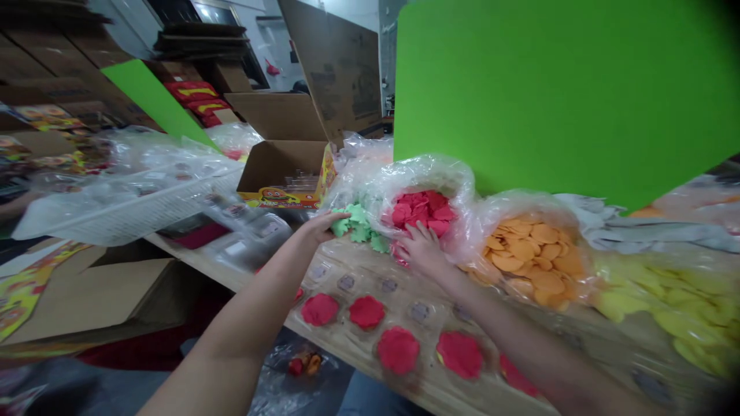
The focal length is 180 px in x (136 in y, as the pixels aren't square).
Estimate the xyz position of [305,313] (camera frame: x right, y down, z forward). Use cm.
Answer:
(-13.6, 28.3, 36.2)

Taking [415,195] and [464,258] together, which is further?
[415,195]

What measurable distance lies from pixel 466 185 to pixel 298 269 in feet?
1.368

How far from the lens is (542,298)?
366 mm

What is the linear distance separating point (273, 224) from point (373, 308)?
37.0cm

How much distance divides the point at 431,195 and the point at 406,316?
16.04 inches

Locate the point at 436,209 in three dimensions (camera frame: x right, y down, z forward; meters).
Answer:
(0.189, 0.010, 0.550)

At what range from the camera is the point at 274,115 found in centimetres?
42.7

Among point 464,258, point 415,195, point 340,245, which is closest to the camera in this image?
point 464,258

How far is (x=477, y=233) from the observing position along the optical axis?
0.418m

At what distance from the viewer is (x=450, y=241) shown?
447mm

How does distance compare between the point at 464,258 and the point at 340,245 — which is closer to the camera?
the point at 464,258

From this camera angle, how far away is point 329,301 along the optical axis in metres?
0.378

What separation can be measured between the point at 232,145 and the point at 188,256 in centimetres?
103.2

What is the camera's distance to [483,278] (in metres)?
0.422

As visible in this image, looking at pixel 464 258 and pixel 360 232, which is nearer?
pixel 464 258

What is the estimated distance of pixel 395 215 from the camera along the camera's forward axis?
51.2cm

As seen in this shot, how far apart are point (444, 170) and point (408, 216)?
182 millimetres

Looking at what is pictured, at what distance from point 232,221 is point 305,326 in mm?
384

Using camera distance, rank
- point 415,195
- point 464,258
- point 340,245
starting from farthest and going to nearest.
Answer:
1. point 415,195
2. point 340,245
3. point 464,258

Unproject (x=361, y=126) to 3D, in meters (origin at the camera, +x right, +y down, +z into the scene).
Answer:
(-0.077, -0.642, 1.097)

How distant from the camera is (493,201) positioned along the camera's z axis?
40.6 cm

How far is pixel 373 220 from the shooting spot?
42.2 centimetres
